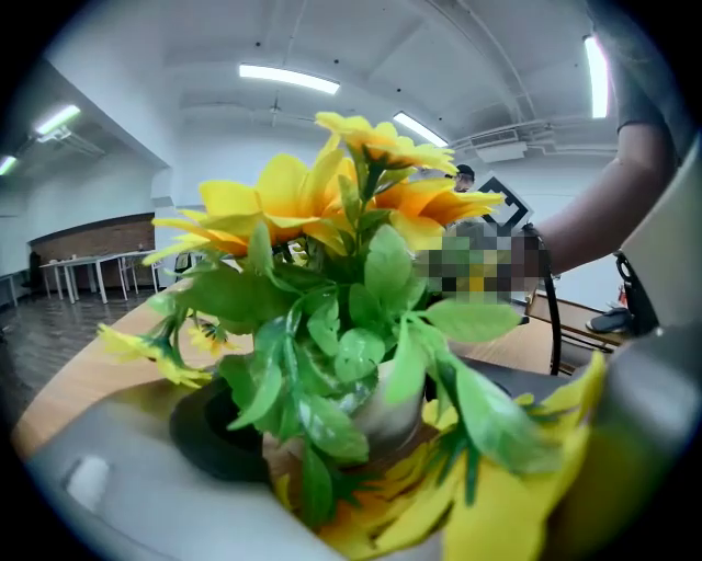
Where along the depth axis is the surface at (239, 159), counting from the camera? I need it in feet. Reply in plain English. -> That's 7.3 feet.
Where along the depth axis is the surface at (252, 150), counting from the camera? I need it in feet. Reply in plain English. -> That's 7.5 feet.
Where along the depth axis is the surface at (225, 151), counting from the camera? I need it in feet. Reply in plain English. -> That's 6.8 feet.
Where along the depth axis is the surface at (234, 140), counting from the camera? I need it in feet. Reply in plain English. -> That's 6.8 feet.
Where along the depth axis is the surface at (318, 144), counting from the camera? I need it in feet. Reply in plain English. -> That's 9.1 feet.
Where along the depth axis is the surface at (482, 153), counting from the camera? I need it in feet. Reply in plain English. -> That's 7.5 feet.
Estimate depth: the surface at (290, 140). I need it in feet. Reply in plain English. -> Depth: 8.3 feet.
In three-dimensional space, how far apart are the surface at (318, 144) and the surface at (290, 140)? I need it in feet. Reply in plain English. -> My estimate is 1.9 feet.
